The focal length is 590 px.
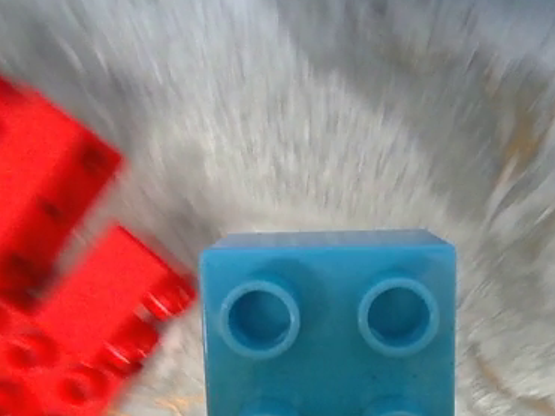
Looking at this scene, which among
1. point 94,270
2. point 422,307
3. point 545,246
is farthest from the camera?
point 545,246

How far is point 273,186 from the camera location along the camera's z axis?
17.6 cm

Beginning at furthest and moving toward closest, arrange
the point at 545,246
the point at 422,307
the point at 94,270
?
the point at 545,246, the point at 94,270, the point at 422,307

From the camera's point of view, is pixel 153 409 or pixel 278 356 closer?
pixel 278 356

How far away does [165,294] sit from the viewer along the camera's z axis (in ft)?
0.479

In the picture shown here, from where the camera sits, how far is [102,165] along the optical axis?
0.166 metres

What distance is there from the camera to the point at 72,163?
0.496 ft

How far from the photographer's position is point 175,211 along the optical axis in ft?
0.579

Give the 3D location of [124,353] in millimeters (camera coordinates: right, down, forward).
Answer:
(-38, 37, 146)

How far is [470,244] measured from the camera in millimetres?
169

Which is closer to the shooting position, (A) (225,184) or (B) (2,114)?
(B) (2,114)

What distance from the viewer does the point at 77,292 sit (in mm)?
143

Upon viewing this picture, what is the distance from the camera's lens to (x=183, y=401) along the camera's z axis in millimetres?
168

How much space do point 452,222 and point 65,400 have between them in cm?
11.8

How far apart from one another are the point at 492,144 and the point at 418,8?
0.048 metres

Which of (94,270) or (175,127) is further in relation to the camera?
(175,127)

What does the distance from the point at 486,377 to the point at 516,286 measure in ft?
0.093

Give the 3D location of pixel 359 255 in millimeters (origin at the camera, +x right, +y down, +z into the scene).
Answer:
(10, 6, 69)

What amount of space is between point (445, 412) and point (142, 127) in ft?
0.449

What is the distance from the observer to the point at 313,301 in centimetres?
6.9

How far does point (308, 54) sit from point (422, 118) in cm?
3.9

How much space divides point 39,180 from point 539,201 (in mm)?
138

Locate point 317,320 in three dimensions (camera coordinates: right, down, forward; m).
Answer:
(0.005, 0.013, 0.069)
